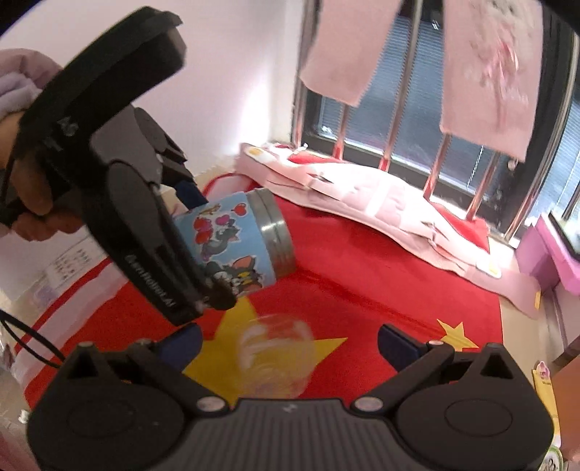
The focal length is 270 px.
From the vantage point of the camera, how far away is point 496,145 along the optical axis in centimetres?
39.1

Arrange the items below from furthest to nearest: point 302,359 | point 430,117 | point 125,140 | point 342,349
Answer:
point 430,117 → point 342,349 → point 302,359 → point 125,140

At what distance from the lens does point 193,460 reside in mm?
37

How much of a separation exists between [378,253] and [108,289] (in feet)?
1.48

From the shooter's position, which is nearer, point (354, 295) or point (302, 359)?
point (302, 359)

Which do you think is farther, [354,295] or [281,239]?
[354,295]

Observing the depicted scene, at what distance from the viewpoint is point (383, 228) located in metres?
0.47

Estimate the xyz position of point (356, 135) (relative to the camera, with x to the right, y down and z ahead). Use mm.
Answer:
(183, -355, 687)

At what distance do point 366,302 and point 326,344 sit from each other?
9.5 cm

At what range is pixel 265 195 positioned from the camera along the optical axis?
0.20 m

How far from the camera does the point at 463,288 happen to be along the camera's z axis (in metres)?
0.42

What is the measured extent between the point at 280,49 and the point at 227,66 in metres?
0.24

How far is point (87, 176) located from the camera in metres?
0.09

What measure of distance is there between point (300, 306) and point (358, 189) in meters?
0.33

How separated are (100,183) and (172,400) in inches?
3.78

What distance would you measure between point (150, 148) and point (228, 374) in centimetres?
24.1

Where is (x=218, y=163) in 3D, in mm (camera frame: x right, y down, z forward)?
(-204, -268, 688)

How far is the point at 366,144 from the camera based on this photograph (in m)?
0.69

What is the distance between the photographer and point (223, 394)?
0.26 metres

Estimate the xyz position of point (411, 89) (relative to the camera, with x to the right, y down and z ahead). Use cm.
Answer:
(30.1, -43.0, 52.6)

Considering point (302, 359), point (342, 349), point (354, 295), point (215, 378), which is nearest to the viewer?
point (302, 359)

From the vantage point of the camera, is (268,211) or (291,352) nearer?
(268,211)

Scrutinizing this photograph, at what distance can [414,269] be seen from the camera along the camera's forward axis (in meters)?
0.44
